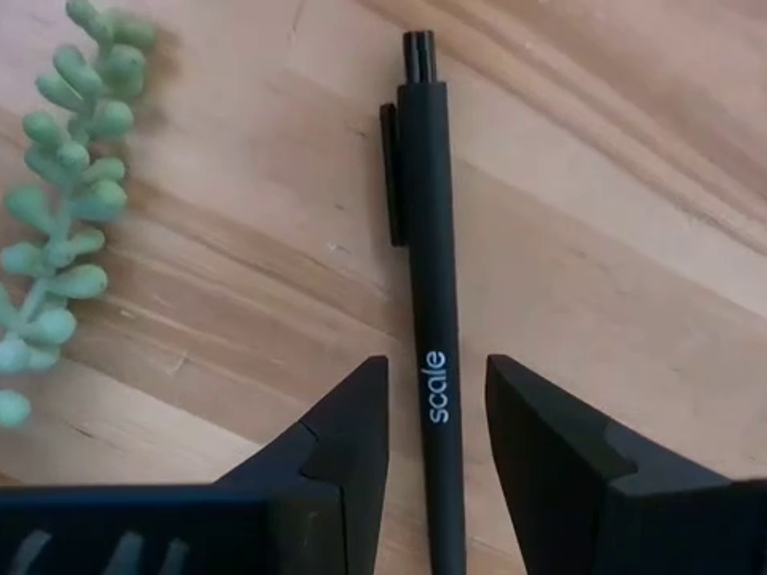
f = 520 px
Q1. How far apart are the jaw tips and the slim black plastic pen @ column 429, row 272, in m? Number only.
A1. 0.022

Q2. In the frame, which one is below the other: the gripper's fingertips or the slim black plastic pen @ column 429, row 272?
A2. the gripper's fingertips

